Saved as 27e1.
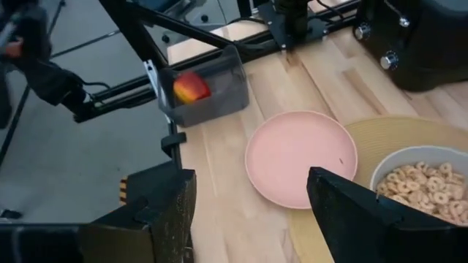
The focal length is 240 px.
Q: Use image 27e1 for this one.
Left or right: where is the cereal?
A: right
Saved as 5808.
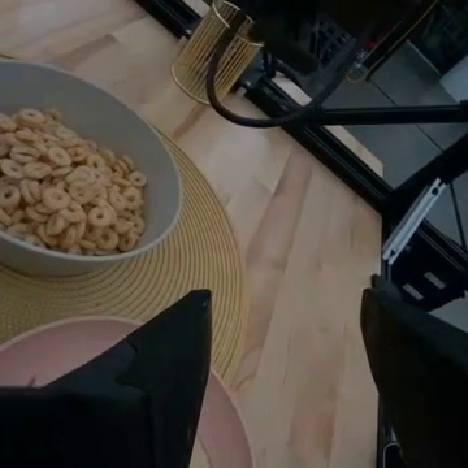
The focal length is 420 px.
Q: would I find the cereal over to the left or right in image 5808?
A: left
